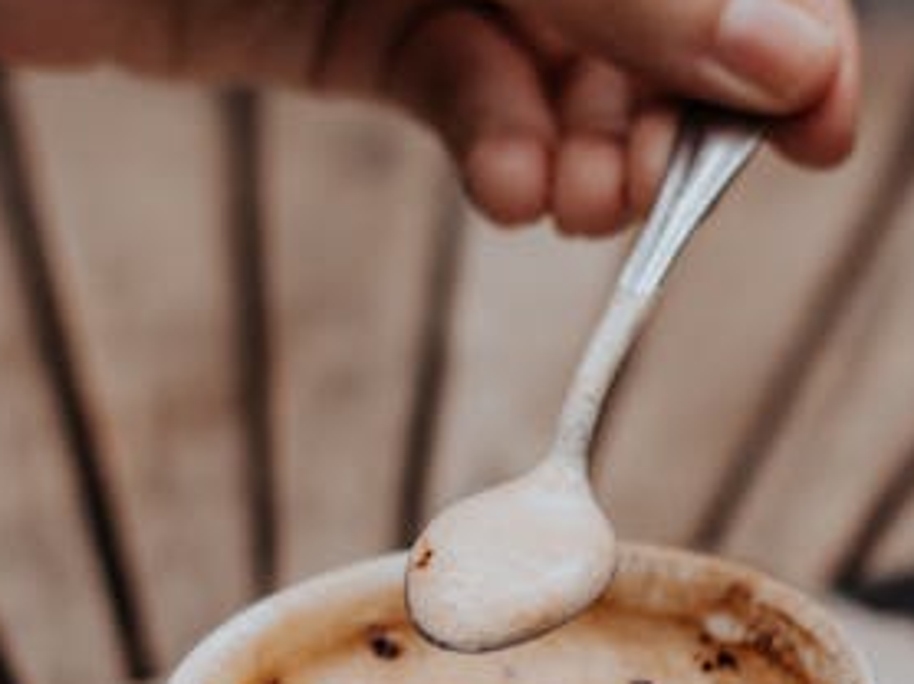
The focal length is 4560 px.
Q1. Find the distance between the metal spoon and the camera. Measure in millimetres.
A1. 600

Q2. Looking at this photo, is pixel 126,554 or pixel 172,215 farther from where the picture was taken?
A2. pixel 172,215

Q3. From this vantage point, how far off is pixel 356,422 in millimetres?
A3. 784

